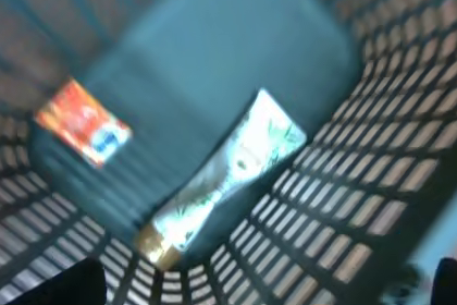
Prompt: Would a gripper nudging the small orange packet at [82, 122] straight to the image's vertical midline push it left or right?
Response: right

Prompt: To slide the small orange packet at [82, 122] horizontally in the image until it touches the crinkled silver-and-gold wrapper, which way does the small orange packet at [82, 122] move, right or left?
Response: right

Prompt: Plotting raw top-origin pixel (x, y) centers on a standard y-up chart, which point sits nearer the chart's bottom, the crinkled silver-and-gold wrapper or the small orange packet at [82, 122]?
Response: the small orange packet

